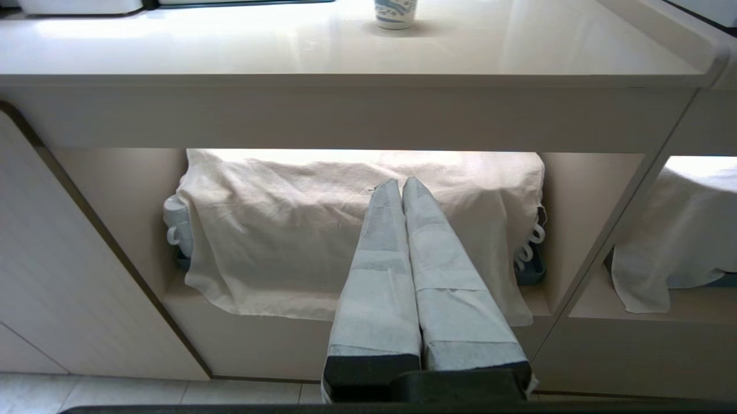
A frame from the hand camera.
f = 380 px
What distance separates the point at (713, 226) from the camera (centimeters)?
~67.8 cm

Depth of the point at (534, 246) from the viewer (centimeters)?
~77.6 cm

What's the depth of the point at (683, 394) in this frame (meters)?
~0.947 m

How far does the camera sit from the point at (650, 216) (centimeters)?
~73.6 cm

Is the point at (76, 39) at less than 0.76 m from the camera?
yes

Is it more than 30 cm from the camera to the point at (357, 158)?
yes

